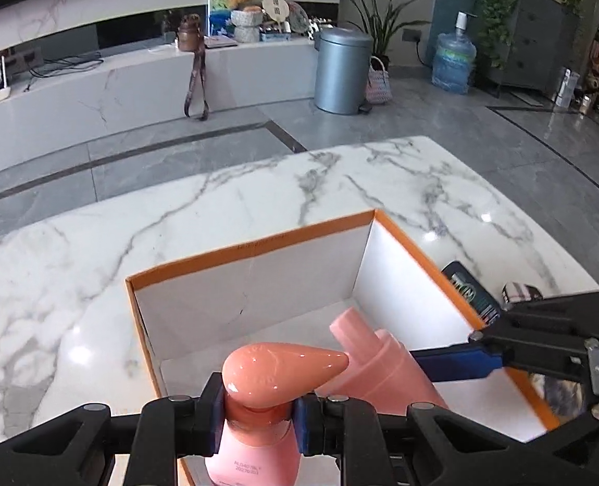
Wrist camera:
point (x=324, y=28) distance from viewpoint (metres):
1.64
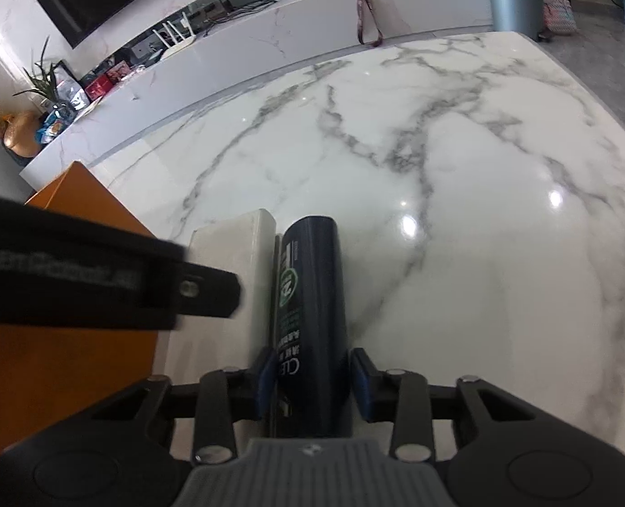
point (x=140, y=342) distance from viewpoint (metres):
0.21
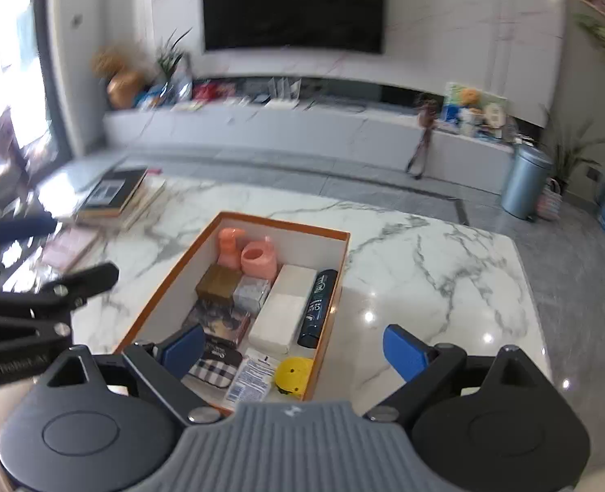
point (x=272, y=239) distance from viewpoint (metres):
0.48
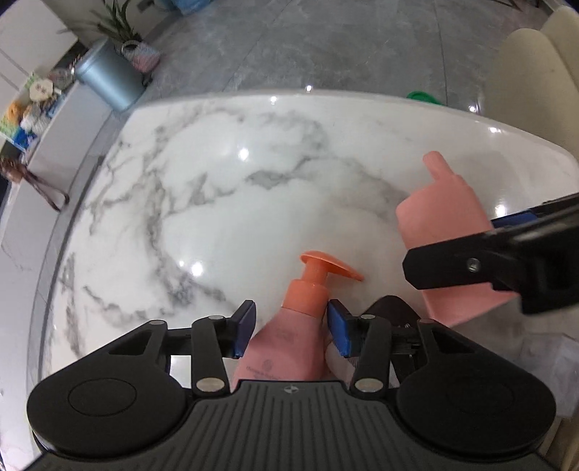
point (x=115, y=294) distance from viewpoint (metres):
0.23
